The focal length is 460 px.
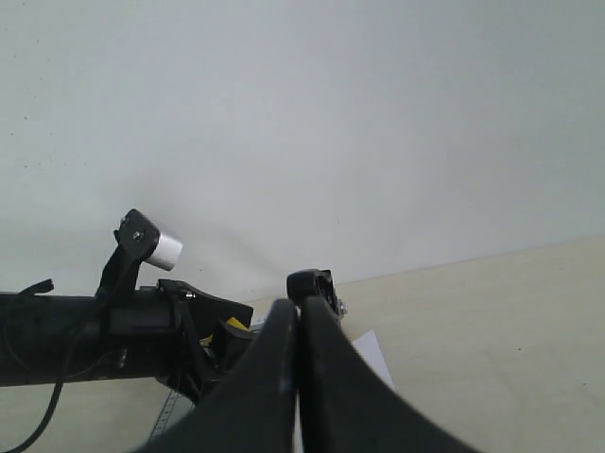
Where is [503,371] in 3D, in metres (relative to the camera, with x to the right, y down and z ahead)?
(0.196, 0.161, 0.456)

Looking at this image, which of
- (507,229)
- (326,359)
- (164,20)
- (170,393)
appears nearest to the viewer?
(326,359)

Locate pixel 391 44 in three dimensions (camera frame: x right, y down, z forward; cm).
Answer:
(11.7, -20.9, 60.4)

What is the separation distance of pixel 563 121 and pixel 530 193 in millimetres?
103

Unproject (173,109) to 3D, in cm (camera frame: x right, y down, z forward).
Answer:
(-17.9, -13.7, 65.7)

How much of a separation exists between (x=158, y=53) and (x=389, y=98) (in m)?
0.318

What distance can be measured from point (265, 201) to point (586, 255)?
443 mm

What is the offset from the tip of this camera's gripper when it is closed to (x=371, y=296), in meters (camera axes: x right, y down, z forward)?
(0.099, 0.096, 0.536)

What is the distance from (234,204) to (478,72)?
0.379 metres

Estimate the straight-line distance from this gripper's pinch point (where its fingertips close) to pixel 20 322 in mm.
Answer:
247

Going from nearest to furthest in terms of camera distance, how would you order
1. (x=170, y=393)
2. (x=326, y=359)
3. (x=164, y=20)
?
(x=326, y=359)
(x=170, y=393)
(x=164, y=20)

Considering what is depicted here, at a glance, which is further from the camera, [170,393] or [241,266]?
[241,266]

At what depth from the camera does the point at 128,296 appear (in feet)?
1.101

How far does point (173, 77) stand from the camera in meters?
0.643

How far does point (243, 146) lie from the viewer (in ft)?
2.178

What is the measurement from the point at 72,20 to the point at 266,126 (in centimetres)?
29.4

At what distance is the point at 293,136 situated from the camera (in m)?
0.652

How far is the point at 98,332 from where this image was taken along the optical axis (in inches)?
12.52

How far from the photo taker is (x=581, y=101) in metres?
0.605

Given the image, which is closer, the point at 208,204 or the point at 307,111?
the point at 307,111

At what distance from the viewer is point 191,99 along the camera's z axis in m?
0.650

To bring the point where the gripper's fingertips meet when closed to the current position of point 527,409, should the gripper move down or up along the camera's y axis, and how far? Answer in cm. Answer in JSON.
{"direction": "down", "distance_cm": 14.3}

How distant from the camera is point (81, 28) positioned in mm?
635

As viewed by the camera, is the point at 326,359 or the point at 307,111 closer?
the point at 326,359

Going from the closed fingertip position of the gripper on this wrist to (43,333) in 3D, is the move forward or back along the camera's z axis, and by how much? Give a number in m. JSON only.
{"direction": "forward", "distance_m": 0.176}

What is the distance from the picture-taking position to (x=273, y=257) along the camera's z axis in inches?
28.05

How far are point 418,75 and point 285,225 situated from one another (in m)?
0.279
